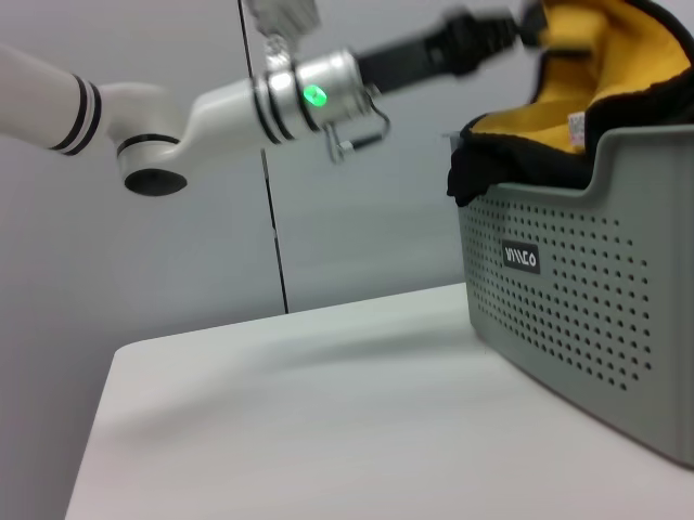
Q1. Find the depth of the small white tag seen at (579, 130).
A1. About 0.467 meters.

Q2. Please determine how far apart the point at (421, 400) and the small white tag seen at (579, 130) are.
A2. About 0.237 meters.

Q3. What depth does the camera see the point at (676, 456) at?
A3. About 0.383 meters.

Q4. Say how far the point at (71, 436) is from the point at (467, 55).
A4. About 0.661 meters.

Q5. Work out which of the point at (71, 436) and the point at (467, 55) is closer to the camera.
A5. The point at (467, 55).

